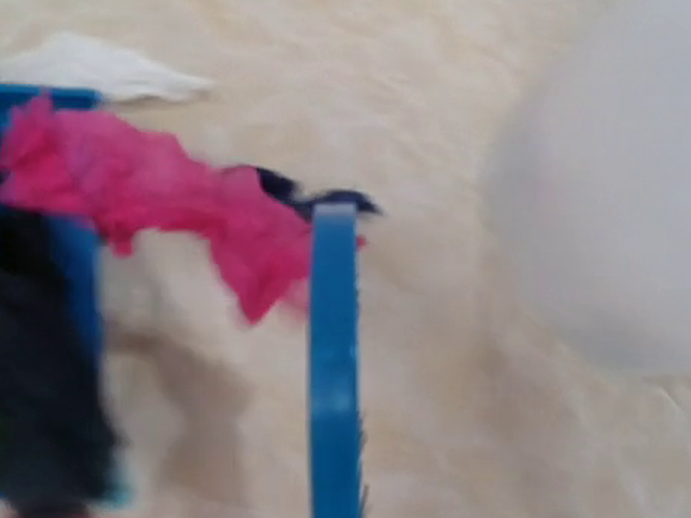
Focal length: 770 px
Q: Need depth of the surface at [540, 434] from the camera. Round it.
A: about 0.33 m
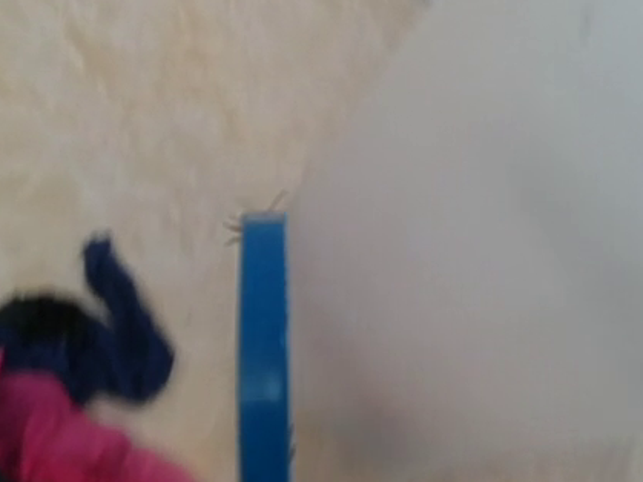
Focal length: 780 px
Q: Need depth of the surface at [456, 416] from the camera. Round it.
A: about 0.27 m
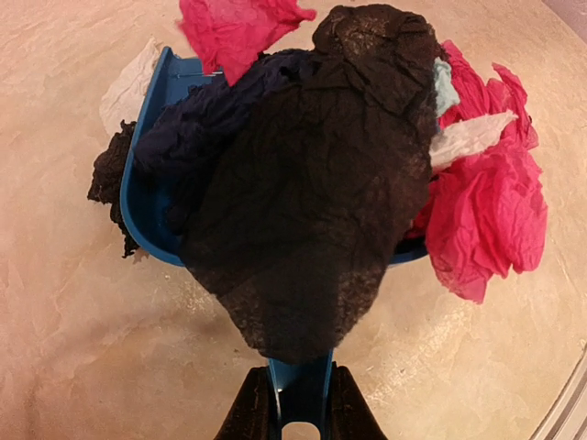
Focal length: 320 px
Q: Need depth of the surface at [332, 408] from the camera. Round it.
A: about 0.07 m
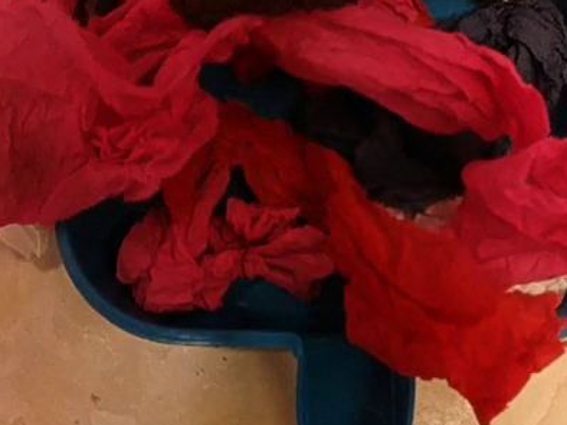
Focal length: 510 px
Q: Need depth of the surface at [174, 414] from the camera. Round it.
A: about 0.10 m
